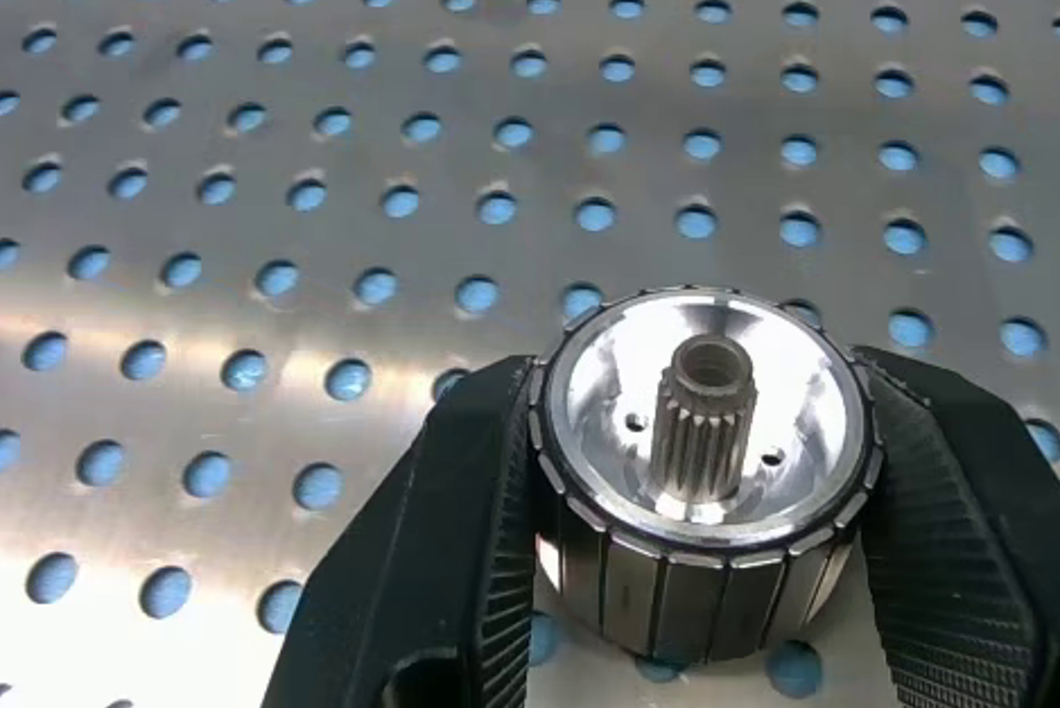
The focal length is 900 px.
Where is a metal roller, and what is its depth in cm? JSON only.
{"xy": [704, 480], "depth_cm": 8.6}
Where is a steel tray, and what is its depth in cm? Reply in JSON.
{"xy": [328, 75], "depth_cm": 17.9}
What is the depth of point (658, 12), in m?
0.19
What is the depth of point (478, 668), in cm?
6.2
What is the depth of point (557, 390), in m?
0.09
